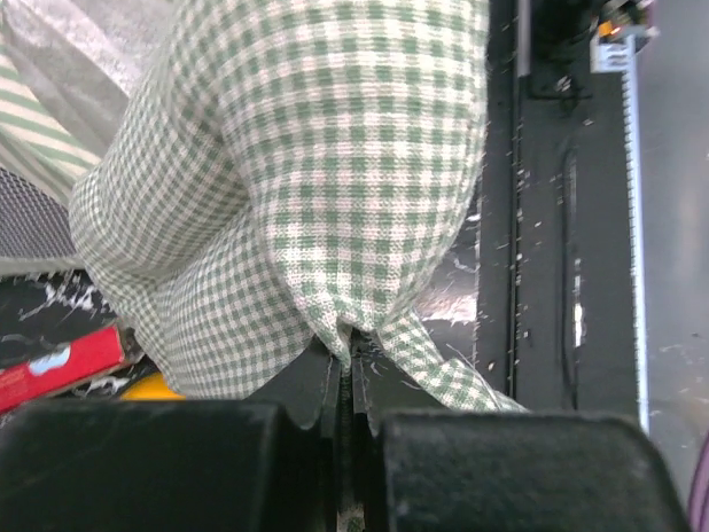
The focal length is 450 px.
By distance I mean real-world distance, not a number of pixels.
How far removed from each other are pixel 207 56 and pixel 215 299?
71mm

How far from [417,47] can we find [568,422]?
0.09 m

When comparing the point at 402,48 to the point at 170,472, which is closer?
the point at 170,472

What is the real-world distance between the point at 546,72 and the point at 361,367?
546 mm

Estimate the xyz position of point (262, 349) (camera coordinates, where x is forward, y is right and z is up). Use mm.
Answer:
(131, -27, -24)

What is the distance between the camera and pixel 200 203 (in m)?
0.15

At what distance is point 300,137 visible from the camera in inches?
4.01

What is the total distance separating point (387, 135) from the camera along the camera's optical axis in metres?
0.10

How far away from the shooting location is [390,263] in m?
0.10

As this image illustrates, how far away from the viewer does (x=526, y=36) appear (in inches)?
21.41

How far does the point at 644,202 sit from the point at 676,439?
0.25 m

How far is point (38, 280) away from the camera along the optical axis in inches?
21.74

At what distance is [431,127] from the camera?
3.91 inches

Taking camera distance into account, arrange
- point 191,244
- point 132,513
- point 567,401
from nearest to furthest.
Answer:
1. point 132,513
2. point 191,244
3. point 567,401

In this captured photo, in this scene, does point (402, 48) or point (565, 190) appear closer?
point (402, 48)

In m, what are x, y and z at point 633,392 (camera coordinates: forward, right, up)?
(0.445, 0.281, -0.127)

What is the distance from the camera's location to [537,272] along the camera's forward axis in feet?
1.59

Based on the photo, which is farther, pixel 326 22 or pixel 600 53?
pixel 600 53

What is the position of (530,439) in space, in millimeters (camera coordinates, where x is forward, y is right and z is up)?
(32, 13, -13)

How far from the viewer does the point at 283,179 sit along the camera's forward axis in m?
0.11

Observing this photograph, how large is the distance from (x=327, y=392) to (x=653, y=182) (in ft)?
1.77

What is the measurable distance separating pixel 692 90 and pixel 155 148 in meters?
0.60

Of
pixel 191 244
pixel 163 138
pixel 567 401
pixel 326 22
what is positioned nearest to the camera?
pixel 326 22
